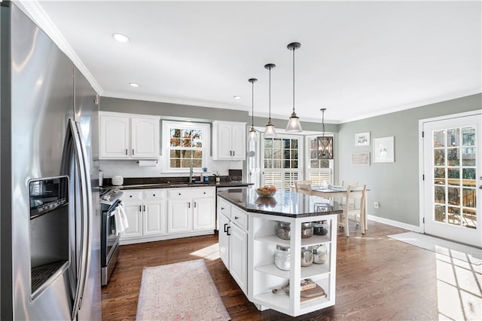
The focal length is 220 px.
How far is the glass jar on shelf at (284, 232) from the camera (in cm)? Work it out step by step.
Opposite edges: (283, 221), (283, 239)
Real size: about 15.8 cm
Size in pixels = 239 - 221 = 18 px
Distance = focal length * real size / size in pixels = 220 * 15.8 / 18 = 193.1 cm
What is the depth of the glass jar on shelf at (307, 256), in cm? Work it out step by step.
Opposite edges: (306, 246), (307, 266)
Real size: about 18.4 cm
Size in pixels = sqrt((307 - 306)^2 + (266 - 246)^2) = 20 px
Distance = focal length * real size / size in pixels = 220 * 18.4 / 20 = 202.4 cm
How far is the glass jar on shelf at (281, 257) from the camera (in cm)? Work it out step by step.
Opposite edges: (282, 245), (282, 270)
Real size: about 21.7 cm
Size in pixels = 270 - 245 = 25 px
Distance = focal length * real size / size in pixels = 220 * 21.7 / 25 = 191.0 cm
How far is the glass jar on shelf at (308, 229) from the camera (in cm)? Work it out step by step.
Opposite edges: (307, 222), (307, 238)
Real size: about 14.3 cm
Size in pixels = 238 - 222 = 16 px
Distance = focal length * real size / size in pixels = 220 * 14.3 / 16 = 196.6 cm
